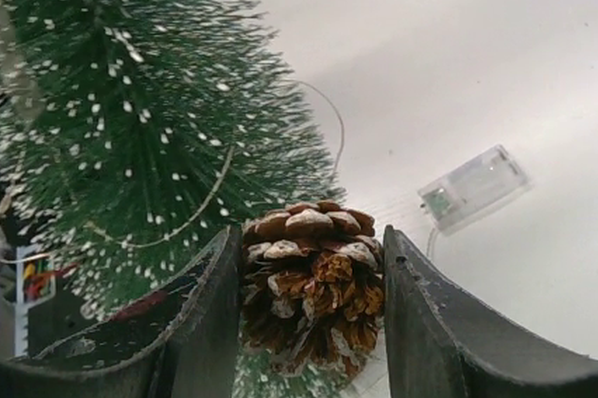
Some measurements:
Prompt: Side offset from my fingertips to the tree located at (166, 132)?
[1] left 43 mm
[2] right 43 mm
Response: 1

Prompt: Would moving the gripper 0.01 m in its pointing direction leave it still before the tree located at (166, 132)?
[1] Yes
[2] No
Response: 1

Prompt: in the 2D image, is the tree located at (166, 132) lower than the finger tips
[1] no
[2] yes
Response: 1

